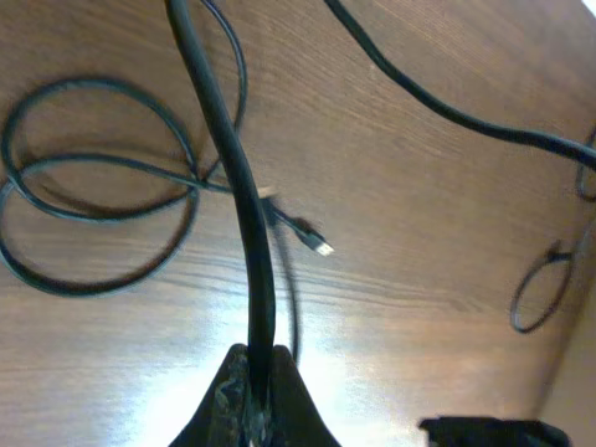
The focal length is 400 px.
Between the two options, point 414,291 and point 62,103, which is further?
point 414,291

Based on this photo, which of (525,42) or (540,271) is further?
(540,271)

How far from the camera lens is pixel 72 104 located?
0.239 metres

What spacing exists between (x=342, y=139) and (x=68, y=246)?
240mm

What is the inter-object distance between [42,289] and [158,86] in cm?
15.7

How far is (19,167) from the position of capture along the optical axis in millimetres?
230

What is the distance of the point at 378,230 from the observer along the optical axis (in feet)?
1.399

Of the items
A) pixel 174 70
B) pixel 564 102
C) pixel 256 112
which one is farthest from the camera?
pixel 564 102

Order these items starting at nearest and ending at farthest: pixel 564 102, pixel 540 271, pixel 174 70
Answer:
pixel 174 70
pixel 564 102
pixel 540 271

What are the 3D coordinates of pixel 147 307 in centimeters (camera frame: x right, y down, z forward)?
(-11.6, 6.4, 30.1)

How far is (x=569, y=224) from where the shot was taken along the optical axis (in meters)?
0.686

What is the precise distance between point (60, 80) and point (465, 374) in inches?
24.78

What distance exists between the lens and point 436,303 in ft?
1.714

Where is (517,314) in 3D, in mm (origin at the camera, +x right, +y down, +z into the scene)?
(346, 145, 663)

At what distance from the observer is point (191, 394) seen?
34.4 cm

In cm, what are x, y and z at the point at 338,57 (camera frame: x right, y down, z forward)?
(3.4, -14.1, 34.5)

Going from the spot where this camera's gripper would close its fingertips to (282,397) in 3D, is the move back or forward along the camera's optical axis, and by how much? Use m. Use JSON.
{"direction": "back", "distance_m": 0.027}

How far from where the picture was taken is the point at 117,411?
0.308m

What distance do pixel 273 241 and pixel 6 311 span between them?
204 mm

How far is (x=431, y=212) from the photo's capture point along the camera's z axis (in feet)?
1.545

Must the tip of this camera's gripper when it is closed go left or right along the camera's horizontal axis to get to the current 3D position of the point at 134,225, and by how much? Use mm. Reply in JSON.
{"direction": "left", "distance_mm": 108}

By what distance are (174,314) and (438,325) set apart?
365 millimetres

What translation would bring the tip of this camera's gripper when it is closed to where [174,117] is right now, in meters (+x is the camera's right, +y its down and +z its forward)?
(-0.079, -0.109, 0.183)

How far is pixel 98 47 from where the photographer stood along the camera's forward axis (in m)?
0.240

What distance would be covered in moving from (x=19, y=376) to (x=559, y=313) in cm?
82.9

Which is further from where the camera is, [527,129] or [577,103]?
[577,103]

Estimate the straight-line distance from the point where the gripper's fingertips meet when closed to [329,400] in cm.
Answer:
39.6
